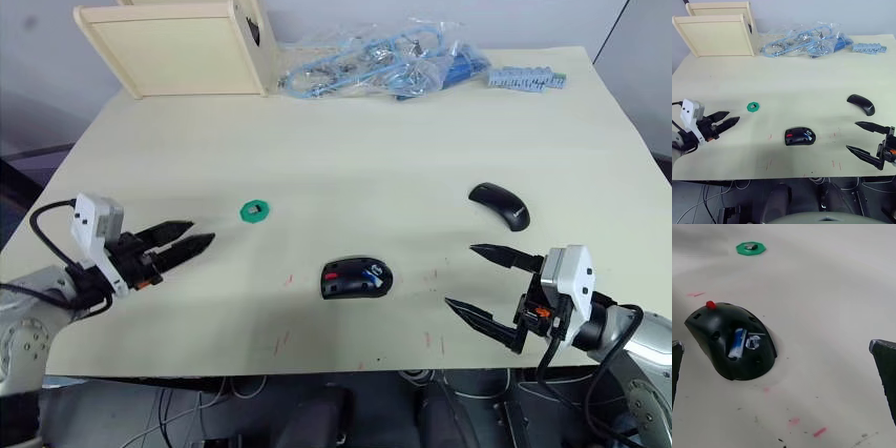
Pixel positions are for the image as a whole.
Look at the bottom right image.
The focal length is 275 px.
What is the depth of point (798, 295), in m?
0.338
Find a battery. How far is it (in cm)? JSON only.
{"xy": [737, 343], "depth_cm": 23.7}
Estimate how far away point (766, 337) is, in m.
0.248
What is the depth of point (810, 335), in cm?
28.0
